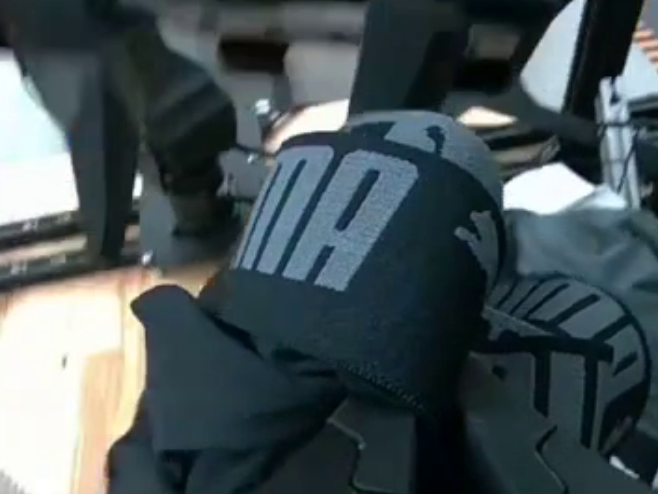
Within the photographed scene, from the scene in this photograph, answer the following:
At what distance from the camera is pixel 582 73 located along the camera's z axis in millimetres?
535

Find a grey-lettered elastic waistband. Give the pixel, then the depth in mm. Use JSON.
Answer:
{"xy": [364, 248], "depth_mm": 95}

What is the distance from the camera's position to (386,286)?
0.091 meters

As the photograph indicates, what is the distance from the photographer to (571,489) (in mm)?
58

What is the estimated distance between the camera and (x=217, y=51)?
8.13 inches

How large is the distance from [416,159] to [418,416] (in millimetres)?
43

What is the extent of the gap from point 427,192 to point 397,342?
2.5 centimetres

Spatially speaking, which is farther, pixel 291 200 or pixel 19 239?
pixel 19 239

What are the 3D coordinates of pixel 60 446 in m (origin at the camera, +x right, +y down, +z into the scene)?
(-0.214, 0.160, 0.487)

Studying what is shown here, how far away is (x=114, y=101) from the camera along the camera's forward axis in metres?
0.189

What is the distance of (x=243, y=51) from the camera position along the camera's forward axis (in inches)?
8.13

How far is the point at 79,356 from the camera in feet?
1.775

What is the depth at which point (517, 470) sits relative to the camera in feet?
0.204

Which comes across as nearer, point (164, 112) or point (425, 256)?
point (425, 256)

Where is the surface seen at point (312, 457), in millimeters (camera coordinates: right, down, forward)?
(-2, 23, 66)

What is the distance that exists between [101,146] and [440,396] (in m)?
0.146

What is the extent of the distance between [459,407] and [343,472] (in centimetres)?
2.4

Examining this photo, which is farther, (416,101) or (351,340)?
(416,101)
